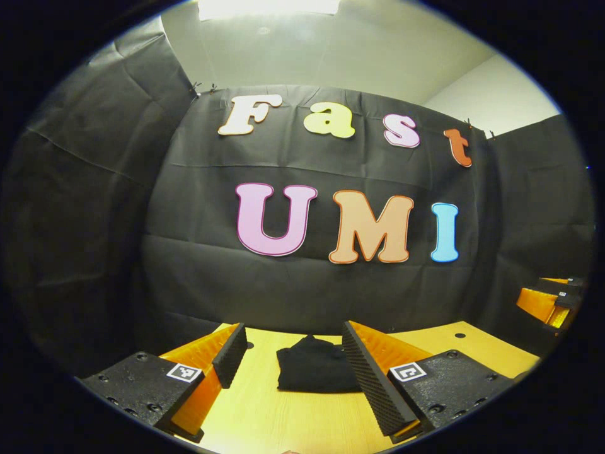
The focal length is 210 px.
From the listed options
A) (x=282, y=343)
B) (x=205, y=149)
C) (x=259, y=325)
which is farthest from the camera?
(x=205, y=149)

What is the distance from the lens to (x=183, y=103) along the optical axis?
2.278 feet

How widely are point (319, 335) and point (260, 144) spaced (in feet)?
2.954

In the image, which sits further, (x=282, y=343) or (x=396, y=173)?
(x=396, y=173)

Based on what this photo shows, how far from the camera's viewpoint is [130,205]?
528mm

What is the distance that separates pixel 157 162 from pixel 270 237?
2.079ft

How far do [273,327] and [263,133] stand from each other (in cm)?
89.8

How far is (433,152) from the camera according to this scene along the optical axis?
0.732 meters

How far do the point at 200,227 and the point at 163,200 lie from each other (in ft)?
0.756

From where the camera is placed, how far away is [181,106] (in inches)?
27.16

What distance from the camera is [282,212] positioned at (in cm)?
72.7

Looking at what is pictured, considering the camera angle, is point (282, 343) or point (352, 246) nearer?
point (282, 343)

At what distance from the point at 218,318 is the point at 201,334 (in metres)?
0.126

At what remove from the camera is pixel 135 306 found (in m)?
0.540

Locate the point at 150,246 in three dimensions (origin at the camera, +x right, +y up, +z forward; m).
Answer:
(-0.631, -0.093, 0.653)

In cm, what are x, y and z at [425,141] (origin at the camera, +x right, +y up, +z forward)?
(58.8, 46.1, 74.0)

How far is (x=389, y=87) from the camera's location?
1.394 m

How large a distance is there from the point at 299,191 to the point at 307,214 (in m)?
0.102

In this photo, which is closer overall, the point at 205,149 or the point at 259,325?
the point at 259,325

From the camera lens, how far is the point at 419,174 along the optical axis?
0.728 metres

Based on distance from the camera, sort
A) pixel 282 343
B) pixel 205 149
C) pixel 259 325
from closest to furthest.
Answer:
pixel 282 343 → pixel 259 325 → pixel 205 149

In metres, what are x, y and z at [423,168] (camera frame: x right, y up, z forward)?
(0.537, 0.294, 0.731)

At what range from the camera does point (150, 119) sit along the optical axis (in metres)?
0.498
